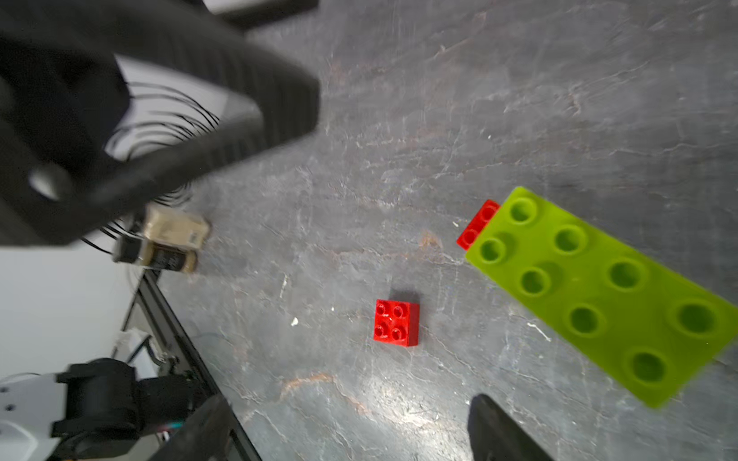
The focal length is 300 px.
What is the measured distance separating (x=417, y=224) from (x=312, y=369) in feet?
0.57

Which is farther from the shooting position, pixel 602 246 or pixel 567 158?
pixel 567 158

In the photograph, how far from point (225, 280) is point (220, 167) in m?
0.39

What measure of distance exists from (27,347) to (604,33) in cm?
88.3

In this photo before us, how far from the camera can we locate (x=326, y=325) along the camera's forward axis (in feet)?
1.00

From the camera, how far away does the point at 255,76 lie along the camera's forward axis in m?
0.07

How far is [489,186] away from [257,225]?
300 millimetres

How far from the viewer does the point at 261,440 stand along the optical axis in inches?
12.67

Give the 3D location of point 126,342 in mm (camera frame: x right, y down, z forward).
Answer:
(-471, 202, 554)

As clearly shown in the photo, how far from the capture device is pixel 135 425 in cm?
32.3

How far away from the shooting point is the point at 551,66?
0.24 meters

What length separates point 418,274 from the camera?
26.2 centimetres

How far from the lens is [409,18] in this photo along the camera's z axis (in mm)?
331

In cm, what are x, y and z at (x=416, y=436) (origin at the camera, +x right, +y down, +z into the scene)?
(3.6, 14.8, 23.4)

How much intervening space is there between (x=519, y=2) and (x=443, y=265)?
21.7 cm

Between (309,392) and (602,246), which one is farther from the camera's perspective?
(309,392)

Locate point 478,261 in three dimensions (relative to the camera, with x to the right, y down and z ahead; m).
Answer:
(0.040, 0.011, 0.114)

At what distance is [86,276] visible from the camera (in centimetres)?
52.7

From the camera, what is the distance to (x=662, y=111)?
0.645 ft

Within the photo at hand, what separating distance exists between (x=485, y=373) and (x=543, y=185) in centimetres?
13.2

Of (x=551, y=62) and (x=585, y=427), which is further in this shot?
(x=551, y=62)

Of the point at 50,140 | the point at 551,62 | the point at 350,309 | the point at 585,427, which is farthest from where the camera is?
the point at 350,309

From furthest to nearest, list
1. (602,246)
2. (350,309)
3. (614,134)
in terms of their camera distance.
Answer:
(350,309)
(614,134)
(602,246)
